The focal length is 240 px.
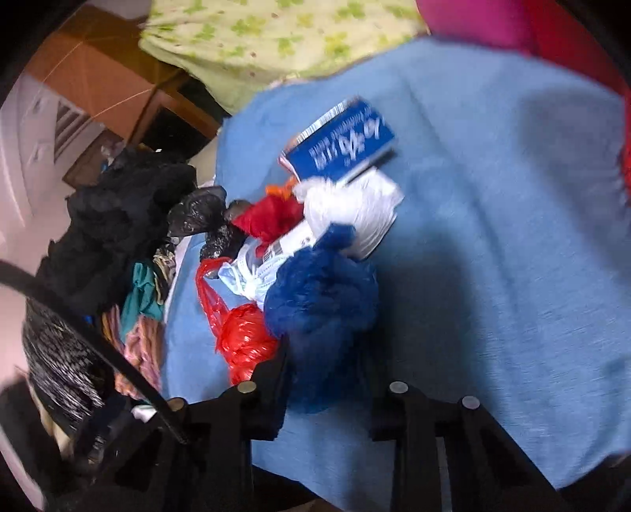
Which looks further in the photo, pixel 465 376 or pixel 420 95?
pixel 420 95

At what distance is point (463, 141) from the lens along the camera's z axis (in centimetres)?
14.9

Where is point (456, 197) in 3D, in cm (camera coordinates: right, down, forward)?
(9.2, -5.4, 13.9)

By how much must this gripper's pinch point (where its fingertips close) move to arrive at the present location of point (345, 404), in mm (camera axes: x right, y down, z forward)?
(15, 42, 5)

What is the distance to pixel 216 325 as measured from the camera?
193 millimetres

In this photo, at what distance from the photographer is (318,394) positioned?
11.2cm

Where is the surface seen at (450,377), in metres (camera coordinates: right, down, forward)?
(0.067, 0.052, 0.104)

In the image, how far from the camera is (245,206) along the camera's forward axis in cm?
30.2

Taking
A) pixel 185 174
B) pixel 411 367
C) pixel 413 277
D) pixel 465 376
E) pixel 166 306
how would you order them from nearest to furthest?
pixel 465 376, pixel 411 367, pixel 413 277, pixel 166 306, pixel 185 174

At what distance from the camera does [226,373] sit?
22.7 centimetres

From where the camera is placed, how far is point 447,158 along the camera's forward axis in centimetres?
15.4

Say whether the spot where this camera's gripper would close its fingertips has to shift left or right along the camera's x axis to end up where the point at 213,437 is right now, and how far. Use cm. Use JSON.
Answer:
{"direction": "left", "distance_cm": 3.2}

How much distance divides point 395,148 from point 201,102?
1.04m

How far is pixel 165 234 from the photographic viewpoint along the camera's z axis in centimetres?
61.5

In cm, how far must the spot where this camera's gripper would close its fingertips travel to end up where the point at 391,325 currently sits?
4.3

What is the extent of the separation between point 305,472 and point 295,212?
21.3cm

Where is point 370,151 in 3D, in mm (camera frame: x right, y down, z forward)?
(41, -102, 175)

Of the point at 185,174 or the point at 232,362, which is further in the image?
the point at 185,174

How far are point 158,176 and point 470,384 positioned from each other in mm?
826

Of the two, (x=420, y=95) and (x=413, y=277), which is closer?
(x=413, y=277)

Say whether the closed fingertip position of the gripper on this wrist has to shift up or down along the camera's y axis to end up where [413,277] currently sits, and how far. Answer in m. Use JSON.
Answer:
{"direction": "up", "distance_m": 0.036}

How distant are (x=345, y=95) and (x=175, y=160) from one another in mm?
757

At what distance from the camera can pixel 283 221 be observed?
0.21m

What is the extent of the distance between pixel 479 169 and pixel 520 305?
10.0cm

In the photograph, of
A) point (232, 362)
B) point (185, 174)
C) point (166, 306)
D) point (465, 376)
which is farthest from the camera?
point (185, 174)

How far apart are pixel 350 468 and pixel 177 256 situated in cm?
63.8

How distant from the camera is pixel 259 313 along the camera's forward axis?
0.17m
